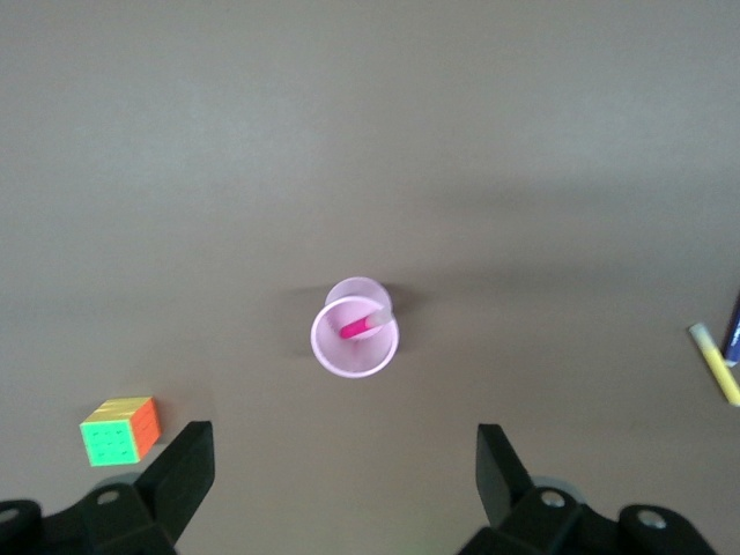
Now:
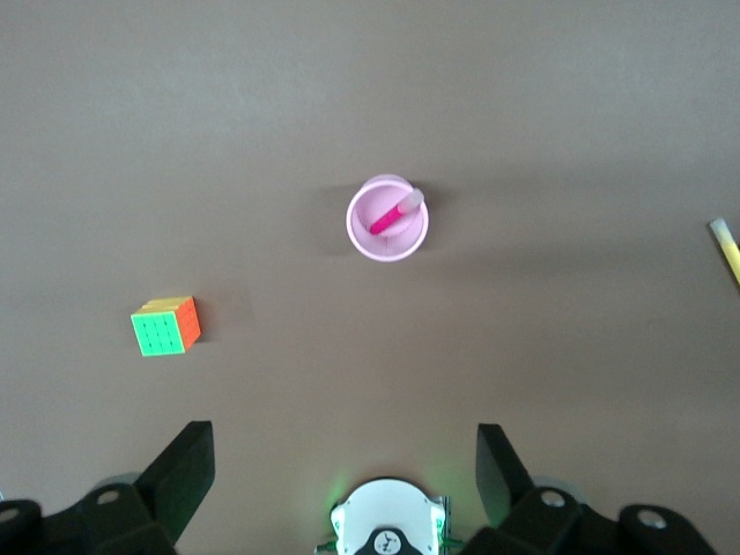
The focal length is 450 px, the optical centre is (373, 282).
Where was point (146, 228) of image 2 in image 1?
[103, 326]
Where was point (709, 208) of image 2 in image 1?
[689, 313]
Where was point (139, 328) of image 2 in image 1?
[88, 438]
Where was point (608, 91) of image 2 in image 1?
[583, 199]
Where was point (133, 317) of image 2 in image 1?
[83, 425]
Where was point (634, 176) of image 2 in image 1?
[612, 281]
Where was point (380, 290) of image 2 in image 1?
[352, 393]
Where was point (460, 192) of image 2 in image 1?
[434, 295]
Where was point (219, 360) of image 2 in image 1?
hidden
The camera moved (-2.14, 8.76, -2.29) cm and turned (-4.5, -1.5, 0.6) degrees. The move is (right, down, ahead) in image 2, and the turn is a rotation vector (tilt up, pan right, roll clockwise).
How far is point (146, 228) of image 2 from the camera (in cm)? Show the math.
Same point in image 1: (103, 326)
Lens distortion: small
With the camera's turn undone = (103, 326) rotated by (4.5, 1.5, -0.6) degrees = (120, 293)
Disparity in y = 293 − 228 = 65 px
Pixels from centre = 293 − 282 = 11 px
Depth = (focal length × move down − pixels from centre × move ahead) ÷ disparity = (450 × 8.76 − 11 × (-2.29)) ÷ 65 = (3942 − (-25.19)) ÷ 65 = 3967.19 ÷ 65 = 61.0 cm
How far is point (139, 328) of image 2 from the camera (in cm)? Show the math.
Same point in image 1: (88, 438)
Lens distortion: small
With the camera's turn undone = (88, 438) rotated by (4.5, 1.5, -0.6) degrees = (112, 400)
Disparity in y = 400 − 328 = 72 px
Pixels from centre = 400 − 282 = 118 px
Depth = (focal length × move down − pixels from centre × move ahead) ÷ disparity = (450 × 8.76 − 118 × (-2.29)) ÷ 72 = (3942 − (-270.22)) ÷ 72 = 4212.22 ÷ 72 = 58.5 cm
